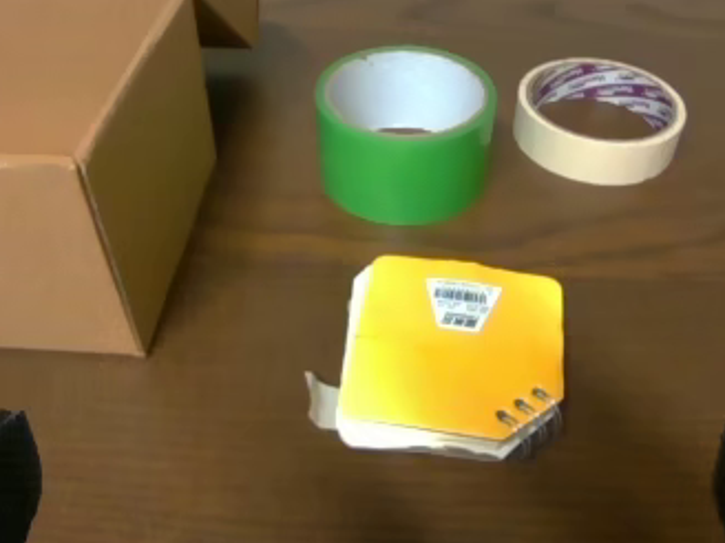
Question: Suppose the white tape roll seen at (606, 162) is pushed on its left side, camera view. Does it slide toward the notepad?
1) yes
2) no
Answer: 2)

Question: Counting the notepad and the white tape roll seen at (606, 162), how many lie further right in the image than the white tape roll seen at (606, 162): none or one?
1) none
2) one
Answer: 1)

